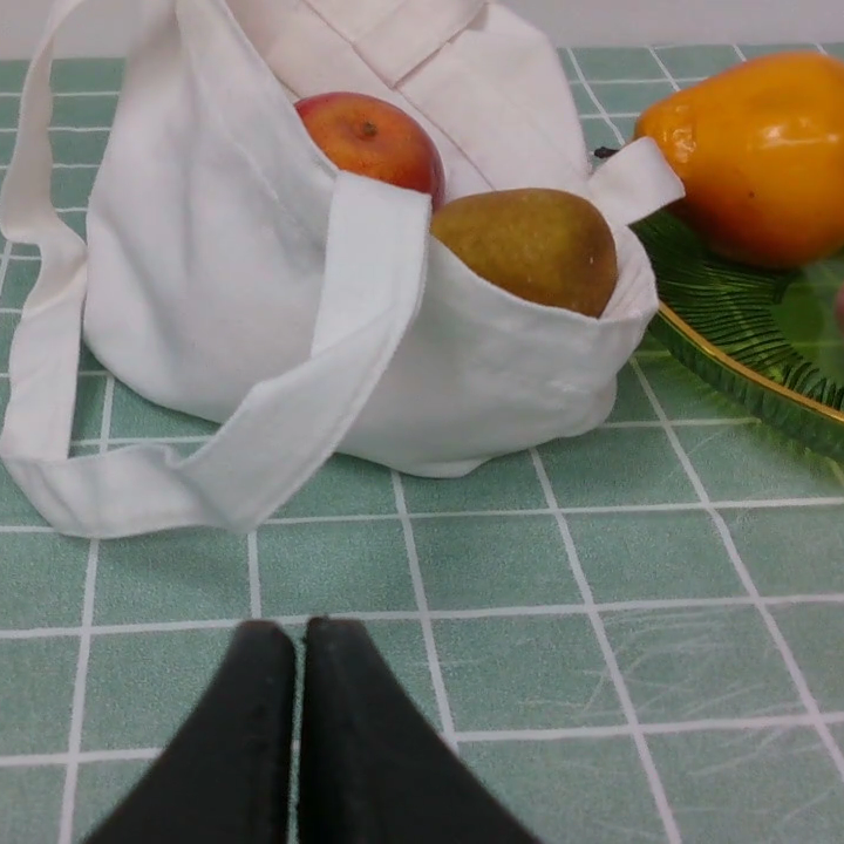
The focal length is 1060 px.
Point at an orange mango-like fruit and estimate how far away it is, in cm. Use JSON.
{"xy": [770, 136], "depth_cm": 37.5}
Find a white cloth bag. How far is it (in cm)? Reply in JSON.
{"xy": [259, 285], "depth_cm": 31.0}
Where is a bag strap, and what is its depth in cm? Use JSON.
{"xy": [129, 490], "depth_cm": 28.3}
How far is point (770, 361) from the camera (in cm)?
38.2
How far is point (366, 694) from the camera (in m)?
0.10
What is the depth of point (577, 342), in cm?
27.4
